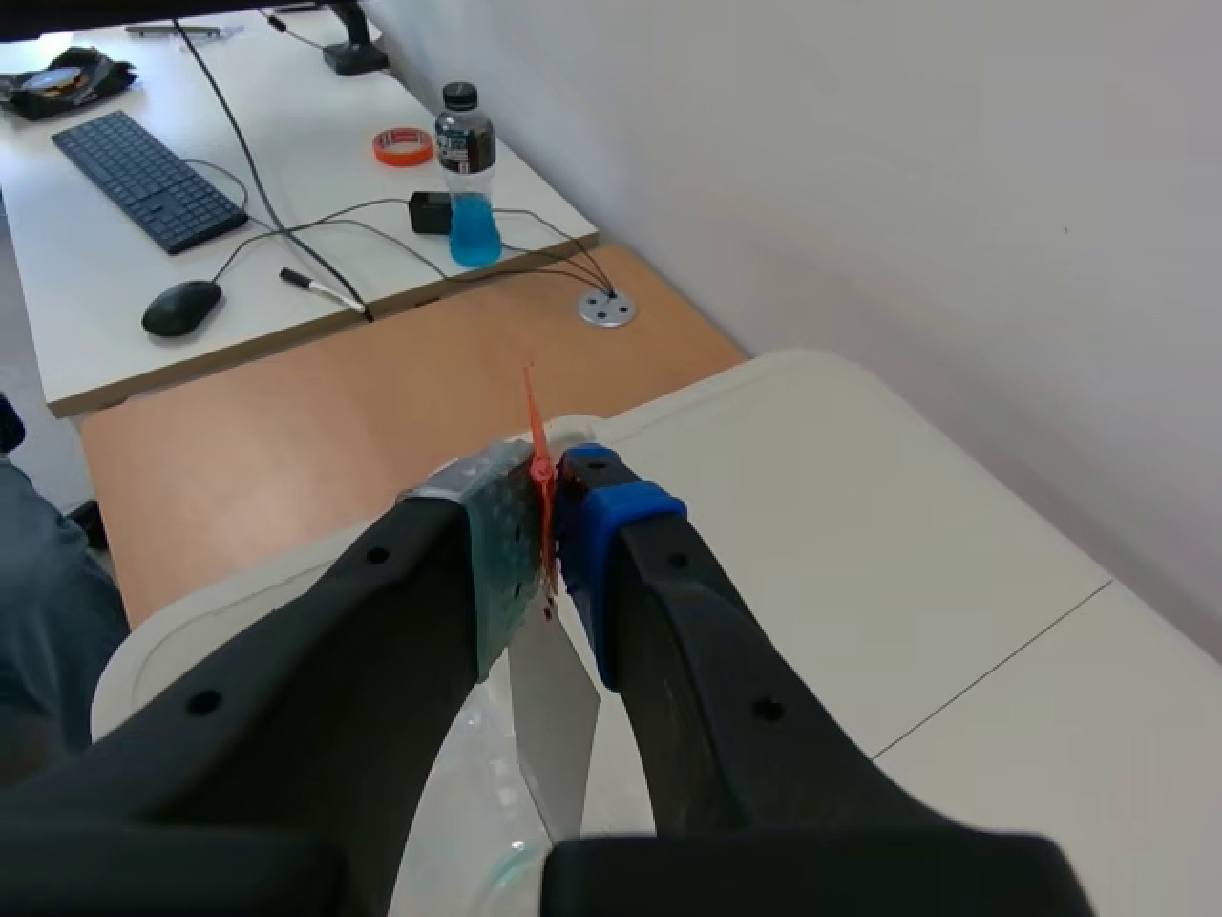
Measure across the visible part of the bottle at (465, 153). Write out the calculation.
Real size: about 22.5 cm
Opposite edges: (462, 82), (472, 265)
Size in the image = sqrt((472 - 462)^2 + (265 - 82)^2) = 183 px
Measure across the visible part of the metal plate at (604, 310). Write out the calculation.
Real size: about 7.5 cm
Opposite edges: (577, 309), (636, 309)
Size in the image = 636 - 577 = 59 px
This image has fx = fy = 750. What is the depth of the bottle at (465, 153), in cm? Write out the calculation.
Depth = focal length * real size / size in the image = 750 * 22.5 / 183 = 92.2 cm
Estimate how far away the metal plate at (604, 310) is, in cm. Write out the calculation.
Depth = focal length * real size / size in the image = 750 * 7.5 / 59 = 95.3 cm
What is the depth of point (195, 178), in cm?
106.3
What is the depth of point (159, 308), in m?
0.862
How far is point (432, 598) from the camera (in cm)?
9.4
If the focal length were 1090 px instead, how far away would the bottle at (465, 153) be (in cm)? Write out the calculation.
Depth = focal length * real size / size in the image = 1090 * 22.5 / 183 = 134.0 cm
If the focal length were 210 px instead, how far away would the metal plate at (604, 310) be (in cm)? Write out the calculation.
Depth = focal length * real size / size in the image = 210 * 7.5 / 59 = 26.7 cm
